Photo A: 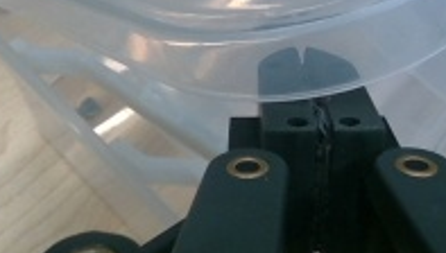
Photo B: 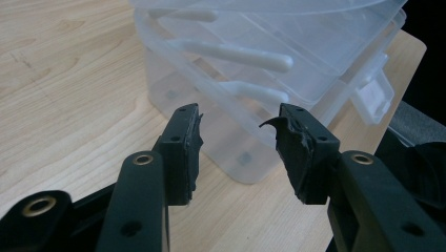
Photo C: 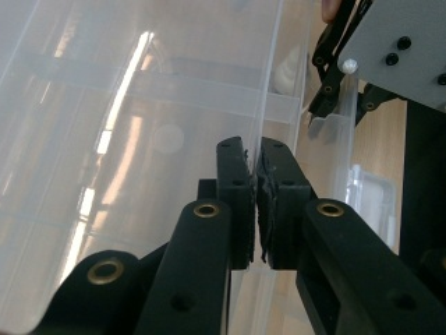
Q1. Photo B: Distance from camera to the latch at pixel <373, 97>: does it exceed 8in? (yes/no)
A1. yes

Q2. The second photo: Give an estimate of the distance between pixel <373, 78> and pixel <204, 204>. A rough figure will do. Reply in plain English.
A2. About 8in, straight-line.

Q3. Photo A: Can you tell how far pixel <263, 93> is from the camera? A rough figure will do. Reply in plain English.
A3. Roughly 4in.

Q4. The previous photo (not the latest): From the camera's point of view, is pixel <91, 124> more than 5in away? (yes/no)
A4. yes

